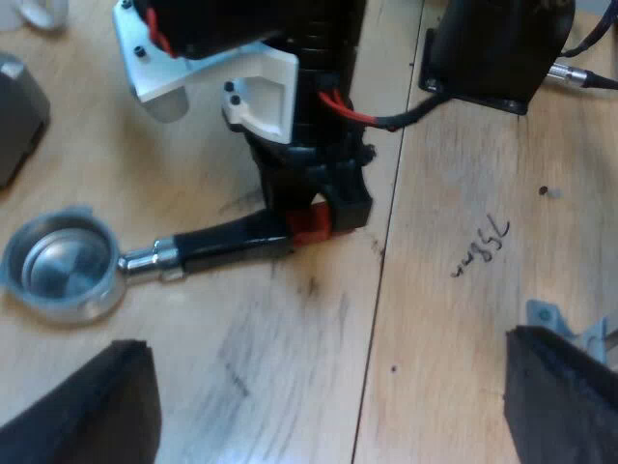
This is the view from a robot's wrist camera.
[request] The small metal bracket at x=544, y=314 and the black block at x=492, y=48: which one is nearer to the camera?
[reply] The small metal bracket
